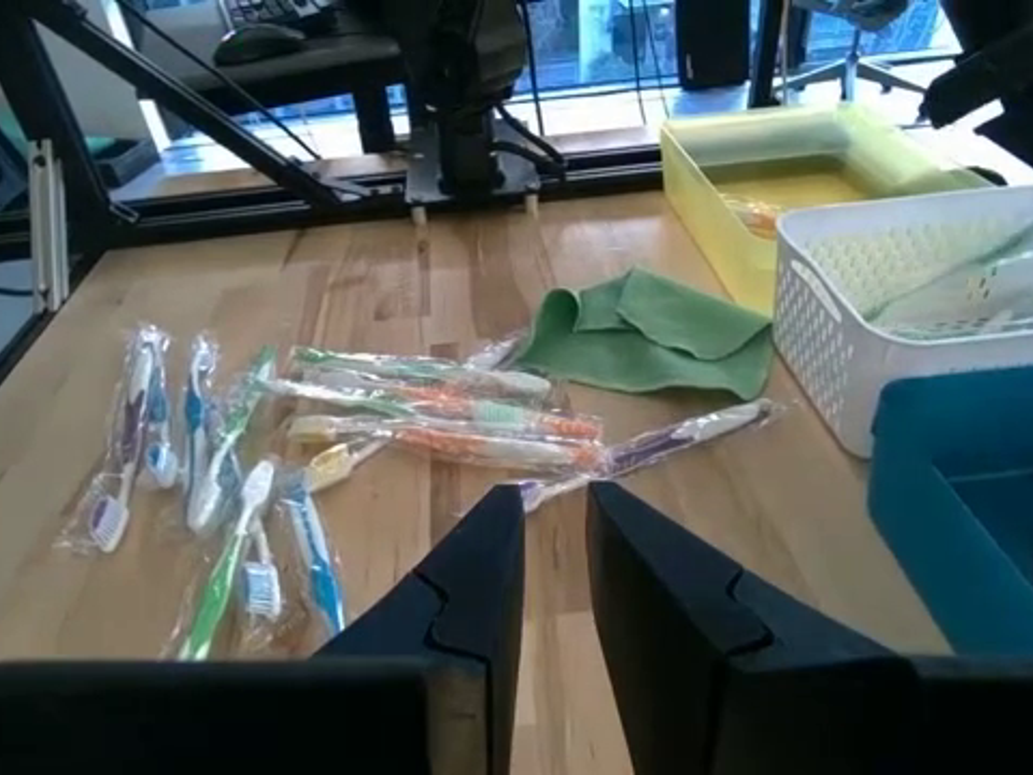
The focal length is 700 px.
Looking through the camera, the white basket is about 44.1 cm away.
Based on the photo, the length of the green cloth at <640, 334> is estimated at 15.4 cm.
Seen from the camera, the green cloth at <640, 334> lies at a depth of 47.4 cm.
